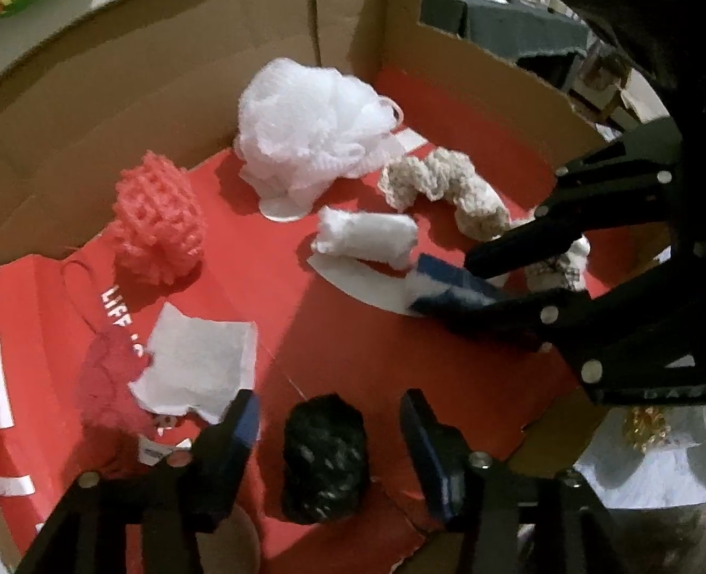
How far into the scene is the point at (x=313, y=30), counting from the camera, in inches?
7.1 inches.
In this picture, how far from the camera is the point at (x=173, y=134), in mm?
175 millimeters.
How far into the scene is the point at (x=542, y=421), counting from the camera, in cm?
12.1 centimeters.
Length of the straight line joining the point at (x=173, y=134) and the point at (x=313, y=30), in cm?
12.1 centimeters.
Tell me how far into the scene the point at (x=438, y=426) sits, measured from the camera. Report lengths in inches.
3.6 inches.
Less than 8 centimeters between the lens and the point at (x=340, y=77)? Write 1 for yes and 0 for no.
0
